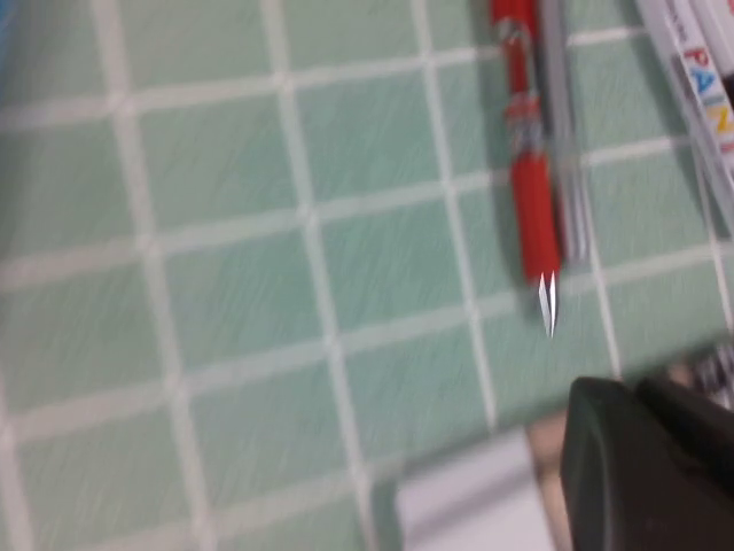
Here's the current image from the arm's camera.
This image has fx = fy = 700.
- dist point (391, 385) to the grey pen at pixel (564, 138)? Answer in cm. No need to be exact.
- 11 centimetres
- dist the red pen at pixel (526, 150) to point (178, 59)? Answer in cm. No need to be exact.
- 12 centimetres
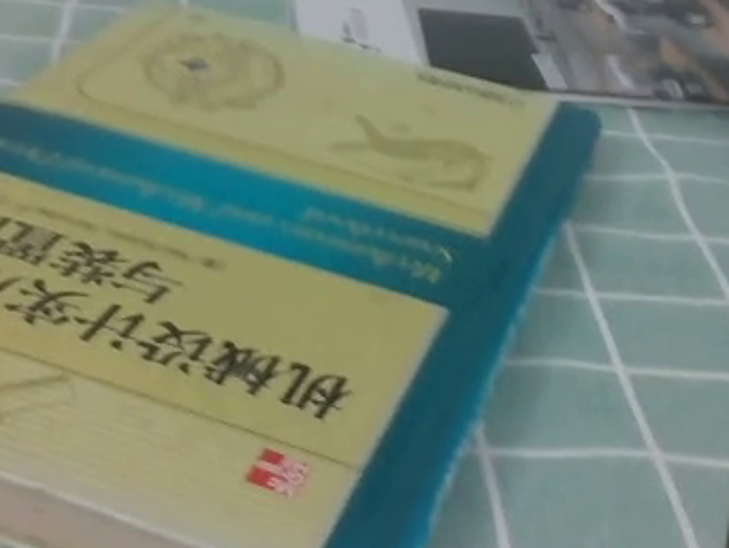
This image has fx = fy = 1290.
- dist point (212, 457) to point (261, 380)? Answer in cm. No need to be exact.
- 3 centimetres
- dist point (527, 335) to point (280, 212)? Answer in cm. No need to be exact.
- 9 centimetres
